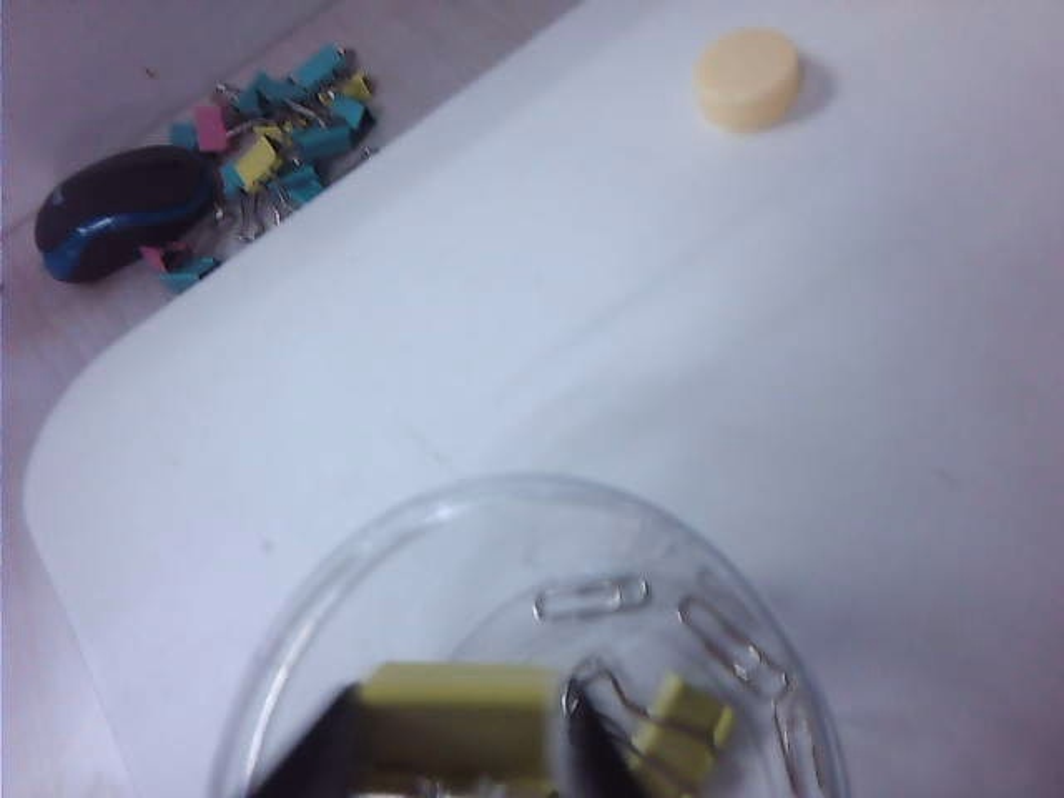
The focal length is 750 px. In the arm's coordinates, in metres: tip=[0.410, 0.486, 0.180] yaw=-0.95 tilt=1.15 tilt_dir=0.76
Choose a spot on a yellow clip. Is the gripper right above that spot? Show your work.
Yellow clip: pixel (677, 743)
Going straight down, the gripper lands at: (481, 697)
Gap right in the picture ≈ 0.015 m
Gap up in the picture ≈ 0.005 m (measured parallel to the ground, though from here the point appears below the landing spot)
Picture right, in the arm's axes = (cos(yaw), sin(yaw)) = (cos(-0.95), sin(-0.95)) = (0.582, -0.813)
Picture up, in the arm's axes = (-sin(yaw), cos(yaw)) = (0.813, 0.582)
Move = gap right × picture right + gap up × picture up = 0.015 × (0.582, -0.813) + 0.005 × (0.813, 0.582) = (0.013, -0.009) m
Goal = tip + move = (0.410, 0.486) + (0.013, -0.009) = (0.423, 0.477) m
Length of the move = √(0.013² + (-0.009)²) = 0.016 m
Lined up (within 0.02 m)? 0.016 < 0.02, so yes
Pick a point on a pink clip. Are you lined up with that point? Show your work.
Pink clip: pixel (211, 140)
Going straight down, the gripper lands at: (481, 697)
Gap right in the picture ≈ -0.219 m
Gap up in the picture ≈ 0.315 m
Picture right, in the arm's axes = (cos(yaw), sin(yaw)) = (cos(-0.95), sin(-0.95)) = (0.582, -0.813)
Picture up, in the arm's axes = (-sin(yaw), cos(yaw)) = (0.813, 0.582)
Move = gap right × picture right + gap up × picture up = -0.219 × (0.582, -0.813) + 0.315 × (0.813, 0.582) = (0.129, 0.361) m
Goal = tip + move = (0.410, 0.486) + (0.129, 0.361) = (0.539, 0.847) m
Length of the move = √(0.129² + 0.361²) = 0.383 m
Lined up (within 0.02 m)? 0.383 ≥ 0.02, so no
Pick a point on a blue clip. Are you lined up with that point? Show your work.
Blue clip: pixel (323, 65)
Going straight down, the gripper lands at: (481, 697)
Gap right in the picture ≈ -0.156 m
Gap up in the picture ≈ 0.353 m
Picture right, in the arm's axes = (cos(yaw), sin(yaw)) = (cos(-0.95), sin(-0.95)) = (0.582, -0.813)
Picture up, in the arm's axes = (-sin(yaw), cos(yaw)) = (0.813, 0.582)
Move = gap right × picture right + gap up × picture up = -0.156 × (0.582, -0.813) + 0.353 × (0.813, 0.582) = (0.196, 0.332) m
Goal = tip + move = (0.410, 0.486) + (0.196, 0.332) = (0.606, 0.818) m
Length of the move = √(0.196² + 0.332²) = 0.386 m
Lined up (within 0.02 m)? 0.386 ≥ 0.02, so no
